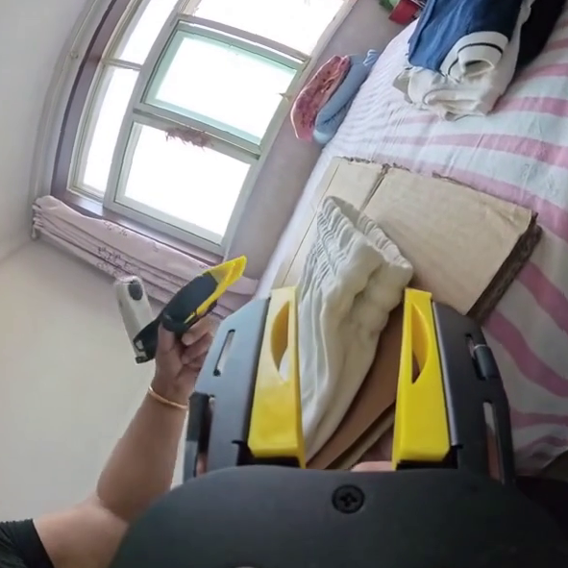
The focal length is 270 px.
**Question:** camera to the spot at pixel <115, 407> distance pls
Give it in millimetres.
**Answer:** 2615 millimetres

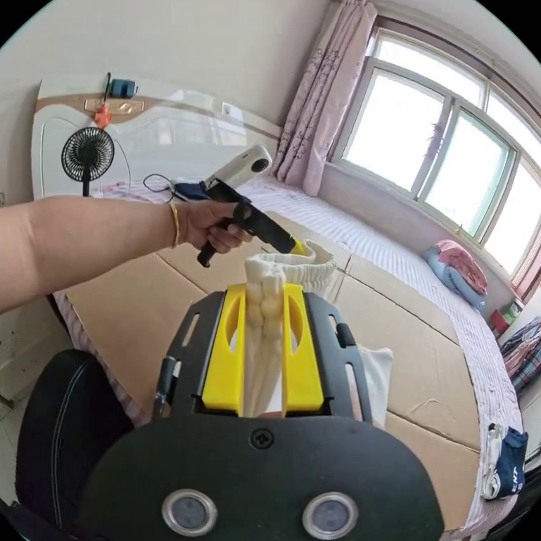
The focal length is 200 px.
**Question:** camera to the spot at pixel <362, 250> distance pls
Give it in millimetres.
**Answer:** 1691 millimetres

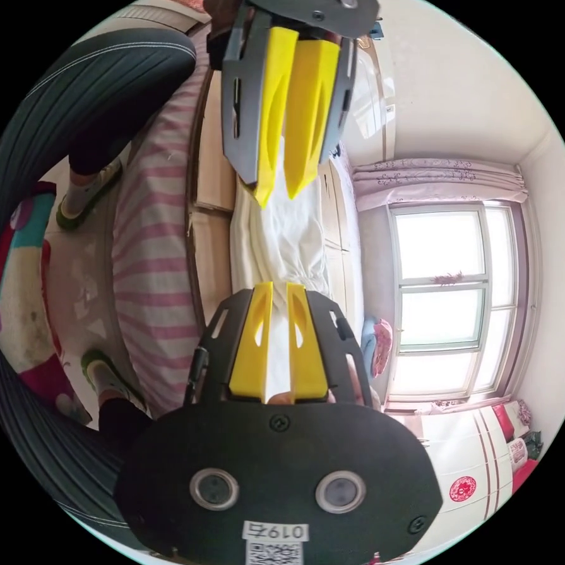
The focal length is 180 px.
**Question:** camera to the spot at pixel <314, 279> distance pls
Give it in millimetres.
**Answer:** 409 millimetres

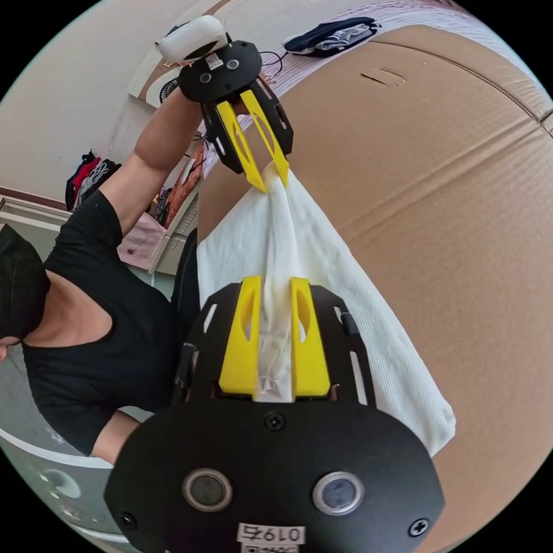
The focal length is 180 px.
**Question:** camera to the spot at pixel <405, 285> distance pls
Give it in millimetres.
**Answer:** 200 millimetres

